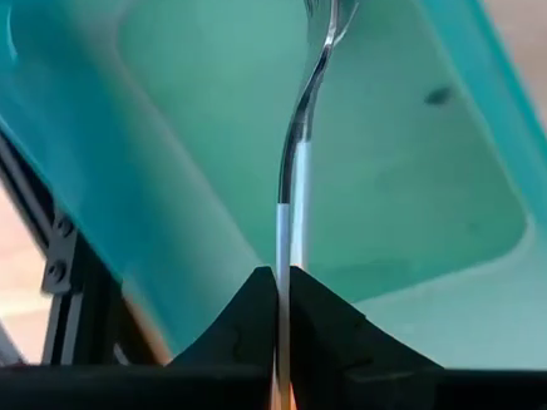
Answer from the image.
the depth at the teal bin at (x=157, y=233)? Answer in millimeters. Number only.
163
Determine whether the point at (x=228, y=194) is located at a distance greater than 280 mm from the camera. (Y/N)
N
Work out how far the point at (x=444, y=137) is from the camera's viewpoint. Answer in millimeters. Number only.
156
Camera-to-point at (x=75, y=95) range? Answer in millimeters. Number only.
150
